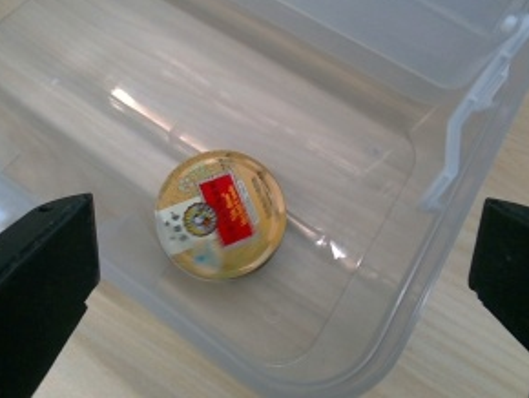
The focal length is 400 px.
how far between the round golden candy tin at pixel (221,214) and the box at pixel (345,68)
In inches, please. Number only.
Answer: 6
